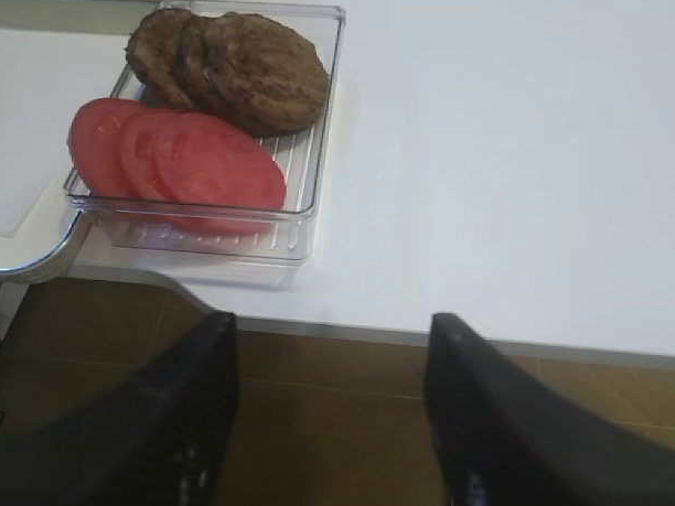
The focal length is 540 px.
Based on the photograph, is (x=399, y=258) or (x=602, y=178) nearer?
(x=399, y=258)

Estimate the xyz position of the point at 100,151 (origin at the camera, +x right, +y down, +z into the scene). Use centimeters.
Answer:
(-12.8, -5.5, 29.1)

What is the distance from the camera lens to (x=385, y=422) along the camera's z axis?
3.906 ft

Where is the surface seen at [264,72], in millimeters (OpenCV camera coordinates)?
(-48, -118, 349)

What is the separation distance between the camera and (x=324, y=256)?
0.320 m

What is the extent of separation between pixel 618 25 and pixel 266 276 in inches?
14.59

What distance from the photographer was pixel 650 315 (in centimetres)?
29.8

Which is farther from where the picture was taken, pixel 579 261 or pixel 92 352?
pixel 92 352

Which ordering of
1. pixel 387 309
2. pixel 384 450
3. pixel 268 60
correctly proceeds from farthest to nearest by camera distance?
pixel 384 450
pixel 268 60
pixel 387 309

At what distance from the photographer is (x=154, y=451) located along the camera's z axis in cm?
7.1

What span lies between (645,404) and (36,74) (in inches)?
50.72

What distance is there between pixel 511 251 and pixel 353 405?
956 mm

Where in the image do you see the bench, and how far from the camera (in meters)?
(510,159), 0.365 meters

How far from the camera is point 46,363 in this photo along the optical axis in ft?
4.034

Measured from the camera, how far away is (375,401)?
1.216m

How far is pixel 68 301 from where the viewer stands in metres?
1.317

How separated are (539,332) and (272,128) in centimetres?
20.4

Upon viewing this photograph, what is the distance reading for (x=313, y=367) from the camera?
126.2 cm
